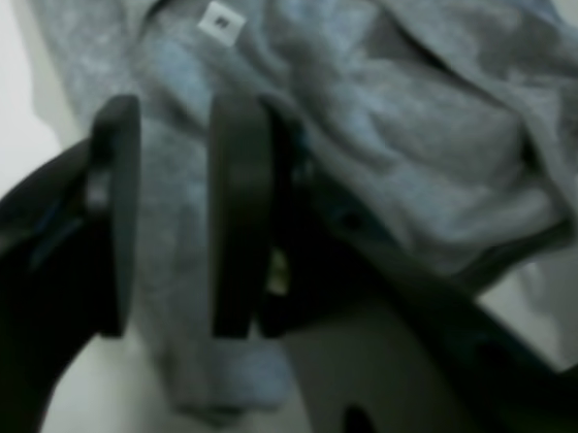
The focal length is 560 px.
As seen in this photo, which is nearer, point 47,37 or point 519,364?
point 519,364

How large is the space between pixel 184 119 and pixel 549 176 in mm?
158

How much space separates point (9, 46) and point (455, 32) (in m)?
0.18

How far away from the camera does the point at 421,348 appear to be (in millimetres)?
67

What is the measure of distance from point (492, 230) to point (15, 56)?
199mm

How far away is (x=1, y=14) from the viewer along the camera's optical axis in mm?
176

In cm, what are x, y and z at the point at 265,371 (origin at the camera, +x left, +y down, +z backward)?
(1.0, 5.9, -22.4)

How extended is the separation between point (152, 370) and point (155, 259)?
0.04m

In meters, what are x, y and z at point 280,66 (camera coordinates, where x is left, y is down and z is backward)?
(0.004, -0.057, -0.211)

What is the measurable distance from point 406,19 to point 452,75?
3.1 centimetres

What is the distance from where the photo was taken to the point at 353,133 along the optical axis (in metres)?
0.22

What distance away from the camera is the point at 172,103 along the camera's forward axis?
19.5cm

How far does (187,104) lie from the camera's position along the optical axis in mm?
193

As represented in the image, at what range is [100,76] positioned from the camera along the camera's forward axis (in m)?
0.19

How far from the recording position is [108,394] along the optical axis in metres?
0.20

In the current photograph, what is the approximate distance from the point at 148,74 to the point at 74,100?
2.8 centimetres

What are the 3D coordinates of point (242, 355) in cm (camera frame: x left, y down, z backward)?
(1.9, 5.2, -21.9)

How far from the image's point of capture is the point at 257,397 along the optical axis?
0.735ft

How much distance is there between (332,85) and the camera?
215 millimetres
